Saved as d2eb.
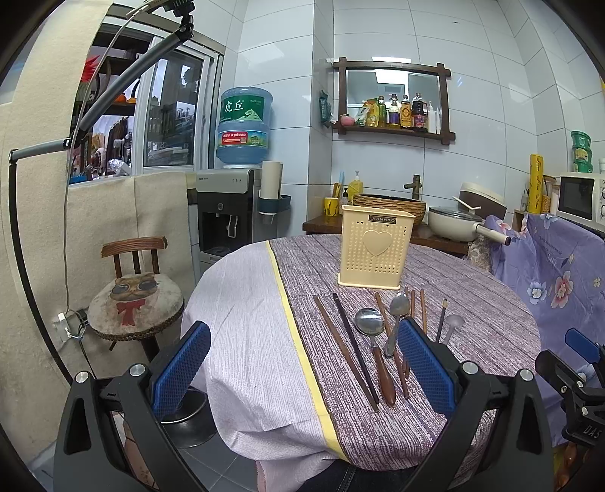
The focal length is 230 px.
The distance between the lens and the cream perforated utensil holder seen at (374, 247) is 42.3 cm.
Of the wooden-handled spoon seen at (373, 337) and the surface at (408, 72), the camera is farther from the surface at (408, 72).
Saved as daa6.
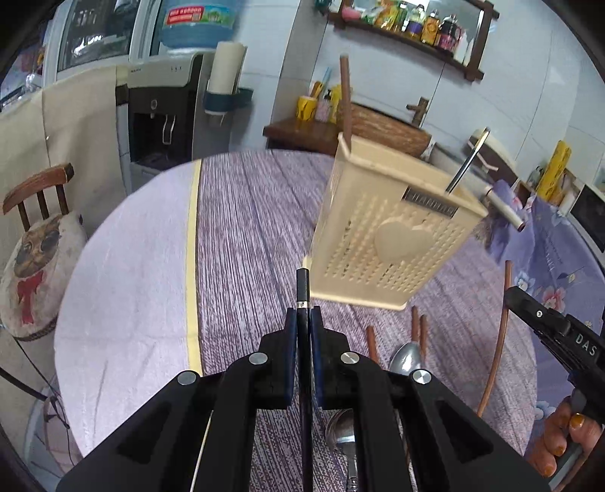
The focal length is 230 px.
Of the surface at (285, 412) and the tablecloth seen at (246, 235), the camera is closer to the surface at (285, 412).
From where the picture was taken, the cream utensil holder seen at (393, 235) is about 17.7 cm away.
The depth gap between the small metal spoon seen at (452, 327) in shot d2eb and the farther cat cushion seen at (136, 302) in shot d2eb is 19.7 cm.
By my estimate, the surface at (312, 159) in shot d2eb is 109.3 cm from the camera.
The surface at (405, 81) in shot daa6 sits 77.9 cm from the camera.
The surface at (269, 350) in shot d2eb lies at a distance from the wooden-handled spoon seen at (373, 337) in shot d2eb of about 14.3 cm.
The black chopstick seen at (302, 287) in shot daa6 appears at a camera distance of 13.5 cm.
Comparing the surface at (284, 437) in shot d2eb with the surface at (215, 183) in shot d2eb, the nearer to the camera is the surface at (284, 437) in shot d2eb.
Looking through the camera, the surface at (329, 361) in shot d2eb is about 25.6 cm away.
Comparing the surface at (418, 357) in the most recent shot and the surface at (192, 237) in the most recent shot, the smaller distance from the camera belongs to the surface at (418, 357) in the most recent shot.
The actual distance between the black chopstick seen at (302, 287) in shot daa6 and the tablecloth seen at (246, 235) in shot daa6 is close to 17.3 cm.
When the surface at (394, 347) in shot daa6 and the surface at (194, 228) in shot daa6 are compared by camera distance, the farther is the surface at (194, 228) in shot daa6.
